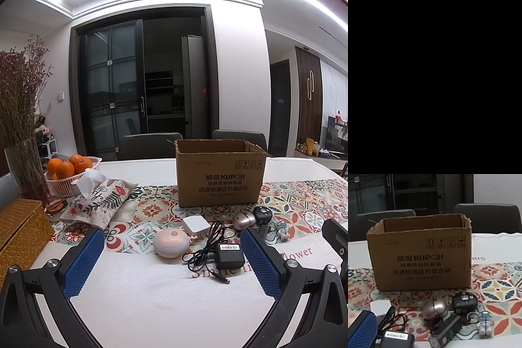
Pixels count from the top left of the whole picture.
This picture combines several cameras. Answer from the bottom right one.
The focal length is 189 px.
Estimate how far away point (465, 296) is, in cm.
37.2
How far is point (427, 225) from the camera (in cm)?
51.3
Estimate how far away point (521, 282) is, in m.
0.459
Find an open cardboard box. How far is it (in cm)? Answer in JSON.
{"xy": [420, 257], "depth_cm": 39.8}
